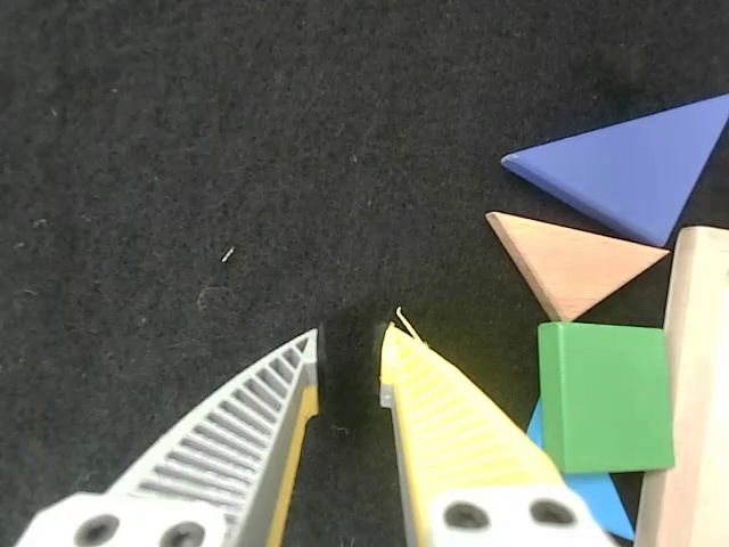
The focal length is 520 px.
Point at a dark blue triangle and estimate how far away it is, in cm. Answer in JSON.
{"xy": [628, 172], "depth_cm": 13.7}
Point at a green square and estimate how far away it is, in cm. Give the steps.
Location: (604, 393)
Edges: (601, 325), (608, 471)
Apparent size = √((608 - 601)² + (471 - 325)²) = 146 px
Actual size ≈ 3.6 cm
Distance from the camera = focal length × actual size / apparent size = 520 × 3.6 / 146 = 12.8 cm
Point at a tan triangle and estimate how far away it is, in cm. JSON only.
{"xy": [570, 263], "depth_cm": 13.3}
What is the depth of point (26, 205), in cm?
13.2
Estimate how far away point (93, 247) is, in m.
0.13
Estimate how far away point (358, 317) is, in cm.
13.7
